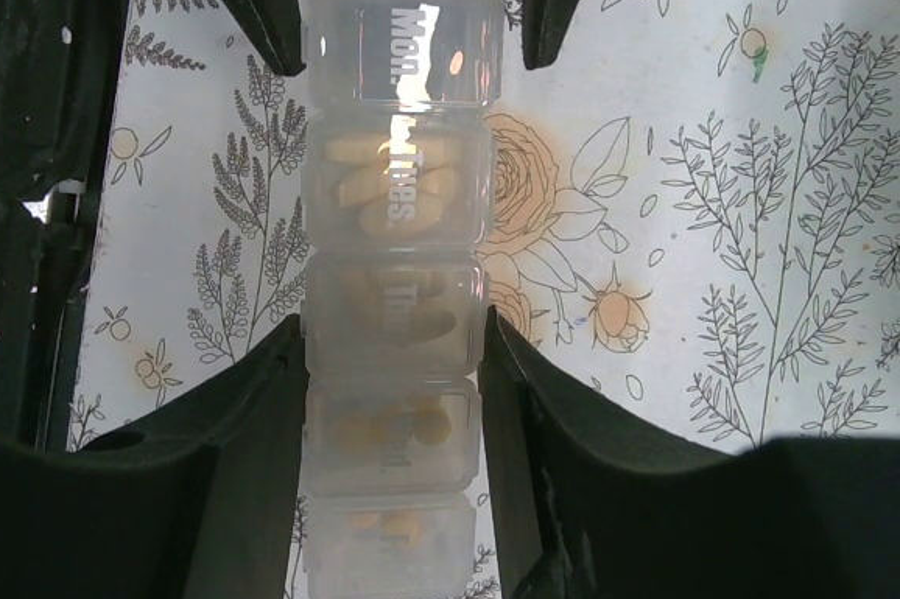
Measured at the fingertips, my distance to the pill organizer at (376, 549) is 2.1 inches.
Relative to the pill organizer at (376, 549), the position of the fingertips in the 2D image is higher.
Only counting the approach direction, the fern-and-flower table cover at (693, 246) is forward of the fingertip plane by 1.4 inches.
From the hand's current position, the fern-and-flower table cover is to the right.
